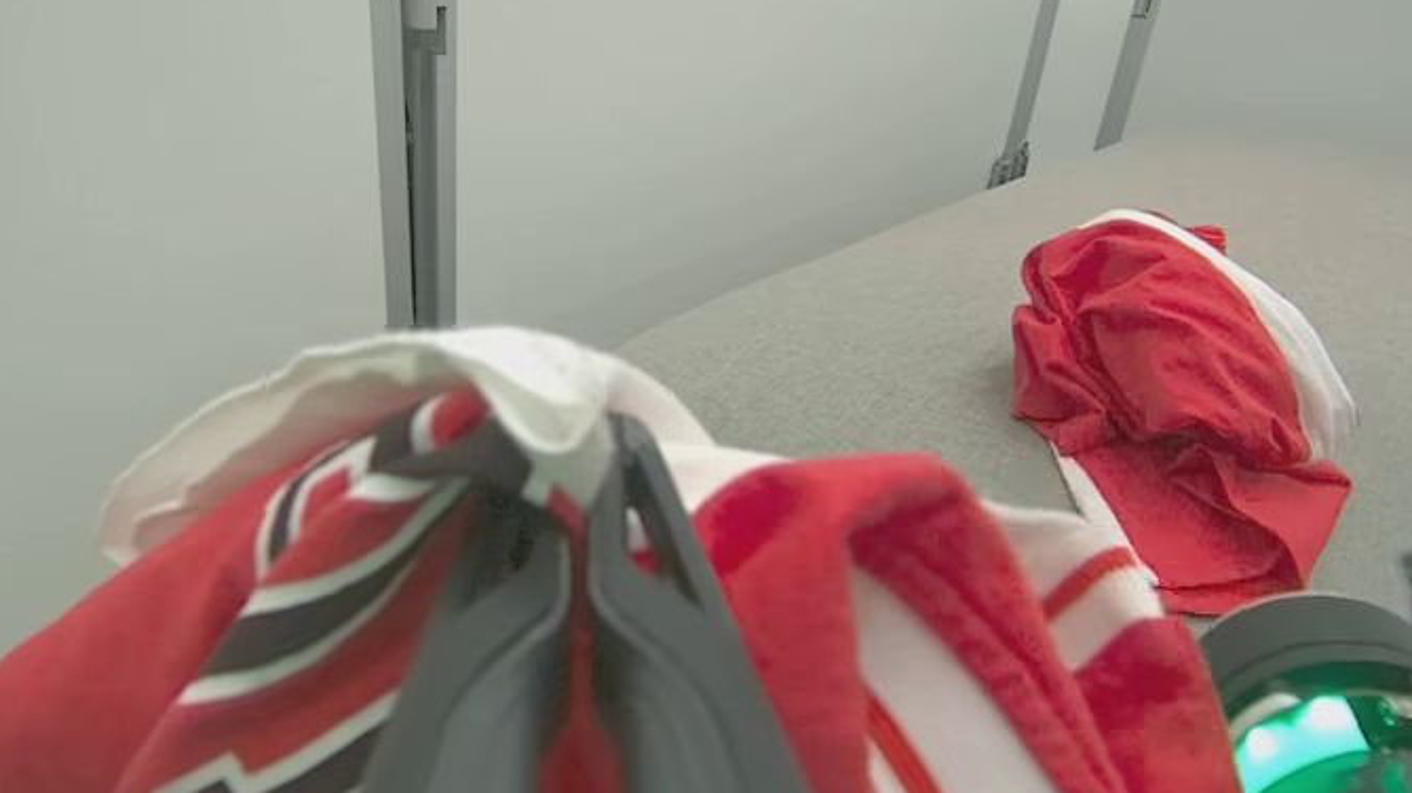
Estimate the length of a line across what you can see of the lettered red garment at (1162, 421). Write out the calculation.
Actual size ≈ 12.1 cm
Opposite edges: (1069, 486), (1305, 323)
Size in pixels = √((1305 − 1069)² + (486 − 323)²) = 287 px
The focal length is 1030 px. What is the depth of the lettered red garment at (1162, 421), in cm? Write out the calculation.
Depth = focal length × actual size / size in pixels = 1030 × 12.1 / 287 = 43.4 cm
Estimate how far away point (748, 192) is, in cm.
108.6
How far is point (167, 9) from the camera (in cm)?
57.7
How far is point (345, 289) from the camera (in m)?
0.74
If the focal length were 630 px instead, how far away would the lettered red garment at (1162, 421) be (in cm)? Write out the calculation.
Depth = focal length × actual size / size in pixels = 630 × 12.1 / 287 = 26.6 cm
